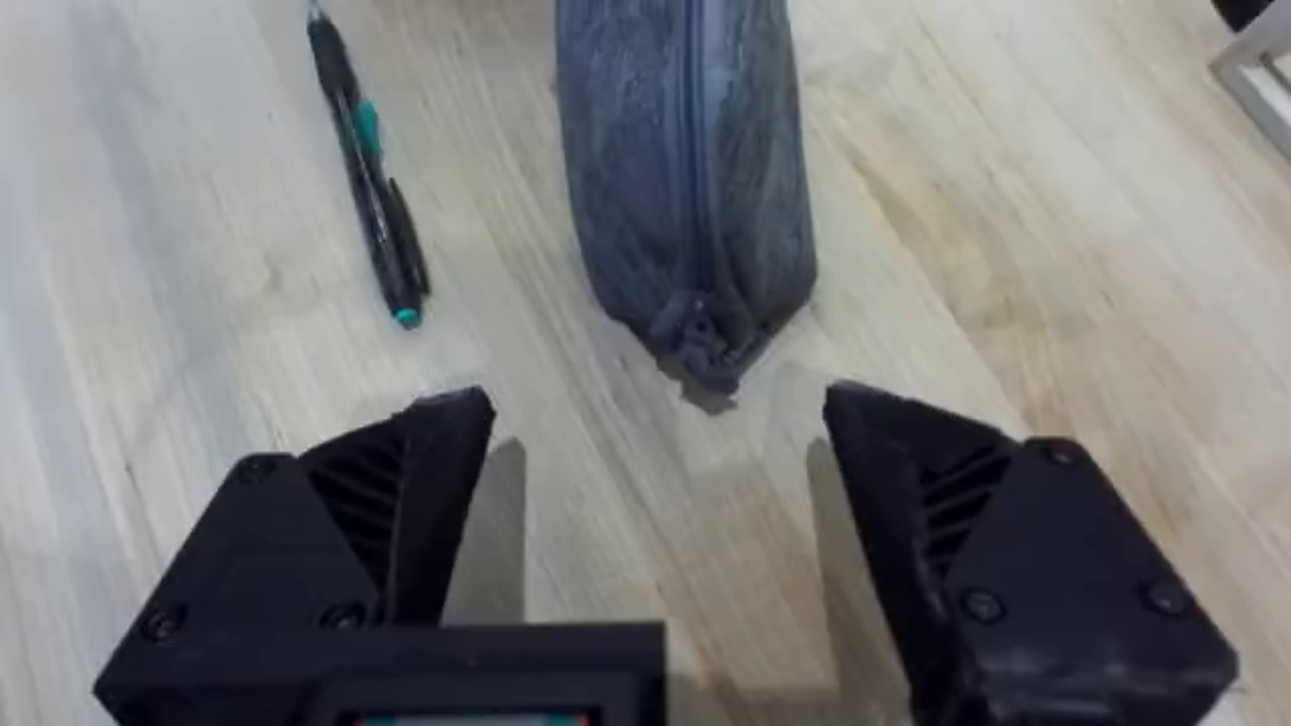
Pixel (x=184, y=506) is 0mm above the table.
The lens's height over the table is 247mm.
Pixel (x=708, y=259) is 63mm above the table.
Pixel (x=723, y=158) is 80mm above the table.
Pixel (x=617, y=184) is 58mm above the table.
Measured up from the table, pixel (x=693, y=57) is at 91mm.
